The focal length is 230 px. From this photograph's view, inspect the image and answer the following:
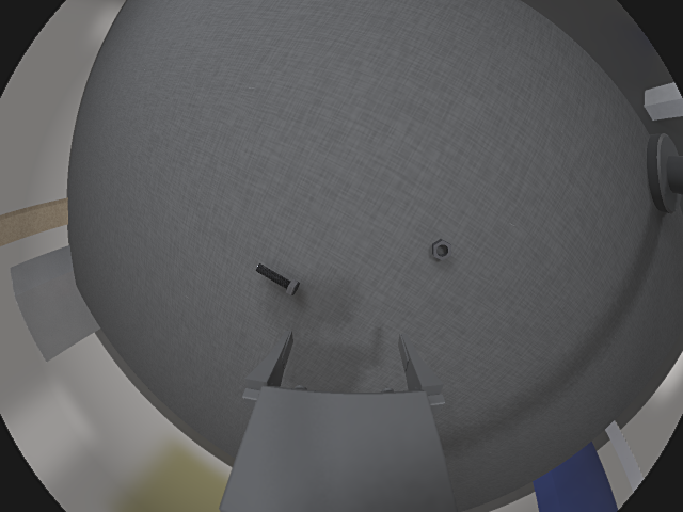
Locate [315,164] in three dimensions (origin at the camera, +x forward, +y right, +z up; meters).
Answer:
(0.162, -0.019, 0.067)

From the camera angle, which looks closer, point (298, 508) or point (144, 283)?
point (298, 508)

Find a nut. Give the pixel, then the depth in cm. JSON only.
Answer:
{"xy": [445, 254], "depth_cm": 15.4}

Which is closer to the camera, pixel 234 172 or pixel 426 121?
pixel 426 121

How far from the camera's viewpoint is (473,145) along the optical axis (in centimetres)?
13.2

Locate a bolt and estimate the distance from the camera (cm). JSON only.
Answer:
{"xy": [279, 280], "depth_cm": 18.6}

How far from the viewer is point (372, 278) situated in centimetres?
17.6

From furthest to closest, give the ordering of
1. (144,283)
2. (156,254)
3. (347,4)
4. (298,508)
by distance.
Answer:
1. (144,283)
2. (156,254)
3. (347,4)
4. (298,508)

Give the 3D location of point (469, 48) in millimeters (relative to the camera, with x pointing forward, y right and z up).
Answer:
(108, 97, 157)

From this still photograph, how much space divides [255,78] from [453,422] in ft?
1.33

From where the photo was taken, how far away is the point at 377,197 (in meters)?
0.16

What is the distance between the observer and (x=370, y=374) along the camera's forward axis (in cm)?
20.3

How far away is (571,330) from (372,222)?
228 mm

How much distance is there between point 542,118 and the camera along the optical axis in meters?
0.11

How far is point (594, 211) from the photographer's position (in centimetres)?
11.3

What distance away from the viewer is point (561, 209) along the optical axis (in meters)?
0.12

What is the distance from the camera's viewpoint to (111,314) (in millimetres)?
349

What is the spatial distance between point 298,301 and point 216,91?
8.47 inches

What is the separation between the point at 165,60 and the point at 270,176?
0.25 m
